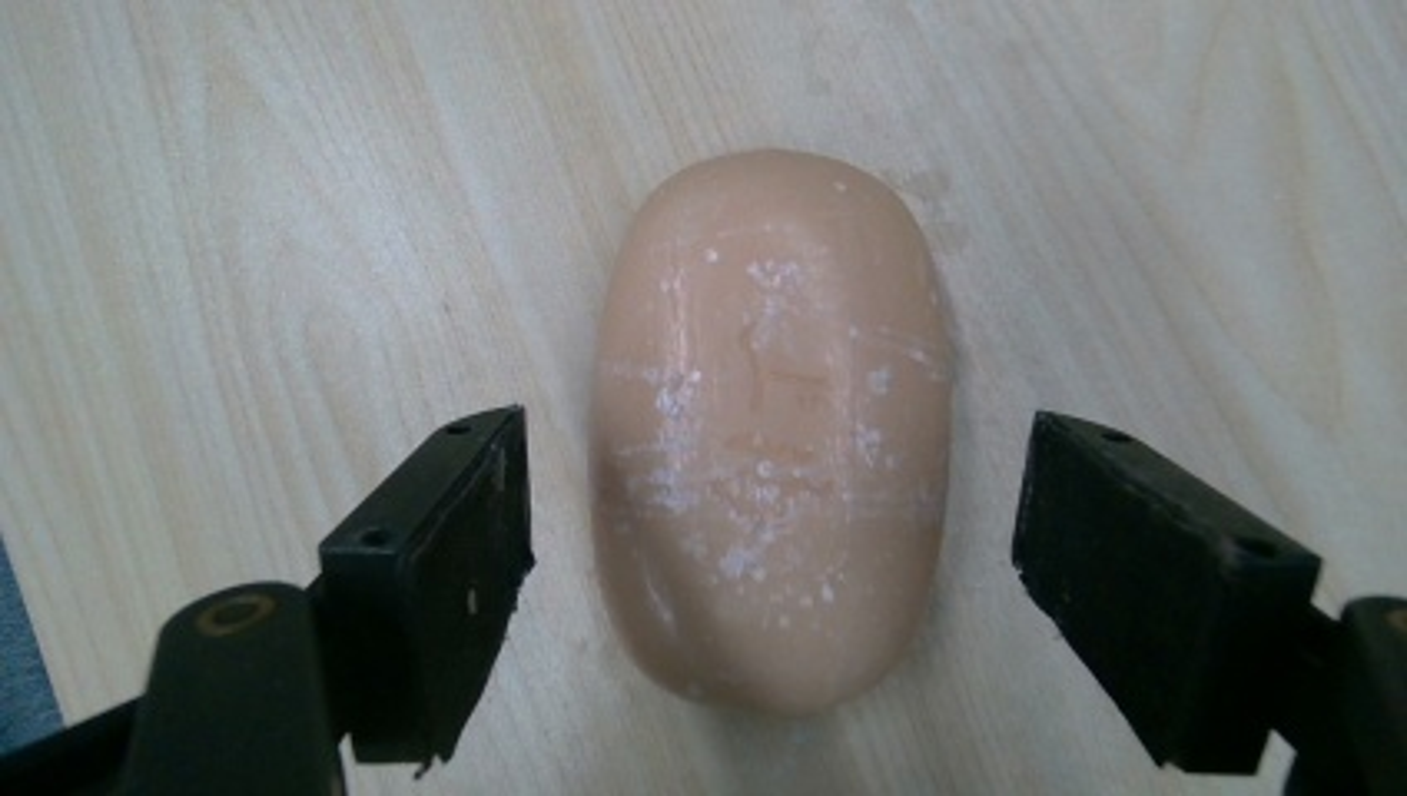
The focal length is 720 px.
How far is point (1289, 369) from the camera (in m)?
0.131
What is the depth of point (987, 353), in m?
0.133
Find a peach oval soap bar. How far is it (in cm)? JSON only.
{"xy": [768, 396], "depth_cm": 10.8}
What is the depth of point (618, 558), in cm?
11.2
